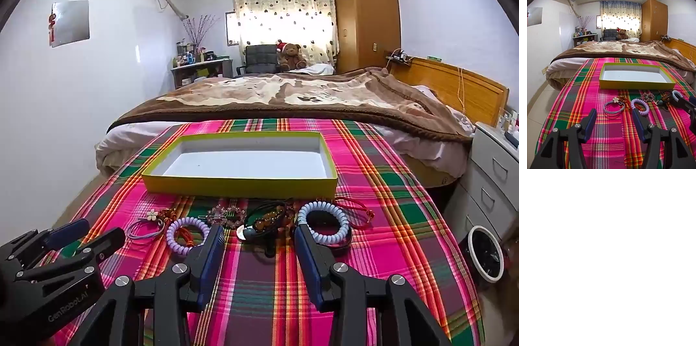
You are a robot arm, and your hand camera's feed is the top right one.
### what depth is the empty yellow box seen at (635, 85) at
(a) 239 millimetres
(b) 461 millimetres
(a)

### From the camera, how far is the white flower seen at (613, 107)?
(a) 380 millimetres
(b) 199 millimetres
(b)

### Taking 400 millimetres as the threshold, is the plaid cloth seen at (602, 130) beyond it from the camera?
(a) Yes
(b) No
(b)

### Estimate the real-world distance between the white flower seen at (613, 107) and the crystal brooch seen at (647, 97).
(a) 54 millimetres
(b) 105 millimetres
(b)

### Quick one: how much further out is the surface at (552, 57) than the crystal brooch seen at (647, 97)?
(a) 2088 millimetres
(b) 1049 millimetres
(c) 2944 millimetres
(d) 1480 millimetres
(b)

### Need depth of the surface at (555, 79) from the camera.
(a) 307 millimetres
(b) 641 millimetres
(b)

